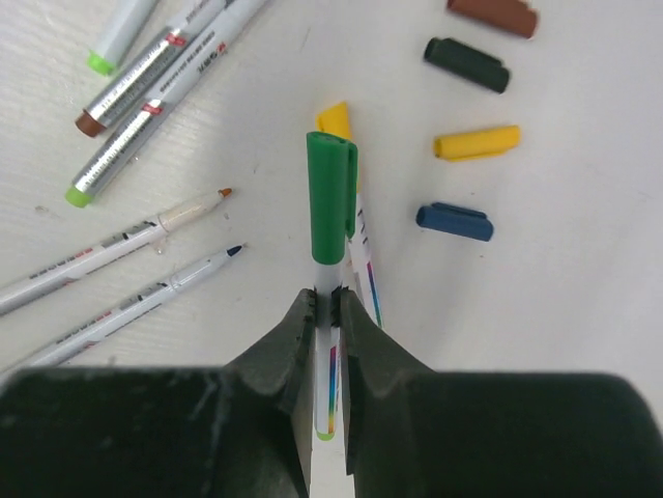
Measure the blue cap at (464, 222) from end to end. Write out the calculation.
True span ≈ 4.2 cm
Endpoints: (417, 211), (493, 229)
Apparent span = √((493 - 417)² + (229 - 211)²) = 78 px
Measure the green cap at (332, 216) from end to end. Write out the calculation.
True span ≈ 4.1 cm
Endpoints: (332, 135), (332, 264)
Apparent span = 264 - 135 = 129 px
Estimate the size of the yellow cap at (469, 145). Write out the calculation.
True span ≈ 4.3 cm
Endpoints: (434, 151), (519, 138)
Apparent span = √((519 - 434)² + (151 - 138)²) = 86 px
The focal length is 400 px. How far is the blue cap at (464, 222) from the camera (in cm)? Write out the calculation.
Distance = focal length × true span / apparent span = 400 × 4.2 / 78 = 21.5 cm
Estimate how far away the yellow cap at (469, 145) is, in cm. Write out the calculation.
Distance = focal length × true span / apparent span = 400 × 4.3 / 86 = 20.0 cm
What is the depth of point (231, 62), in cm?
16.7
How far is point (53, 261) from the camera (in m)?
0.179
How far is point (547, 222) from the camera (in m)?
0.231
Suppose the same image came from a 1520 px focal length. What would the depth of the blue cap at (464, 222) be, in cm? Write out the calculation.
Distance = focal length × true span / apparent span = 1520 × 4.2 / 78 = 81.8 cm
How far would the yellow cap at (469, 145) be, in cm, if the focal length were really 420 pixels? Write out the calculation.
Distance = focal length × true span / apparent span = 420 × 4.3 / 86 = 21.0 cm
